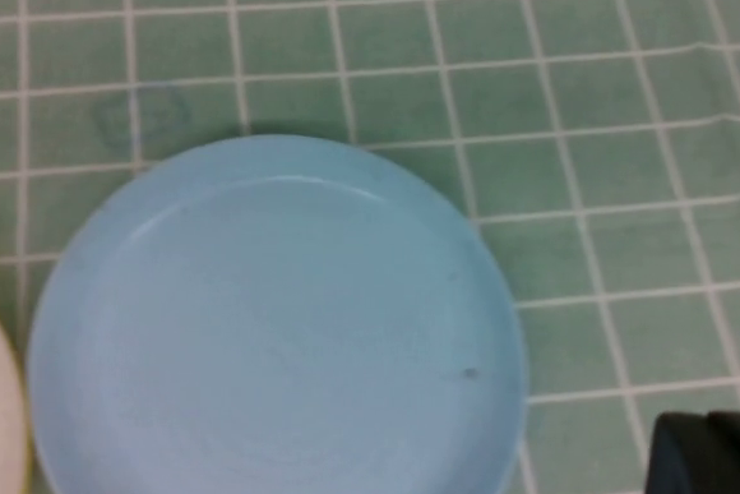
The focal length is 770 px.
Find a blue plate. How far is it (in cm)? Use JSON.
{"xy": [271, 351], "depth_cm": 32.5}
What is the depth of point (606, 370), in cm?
33.5
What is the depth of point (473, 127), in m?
0.38
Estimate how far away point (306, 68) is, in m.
0.39
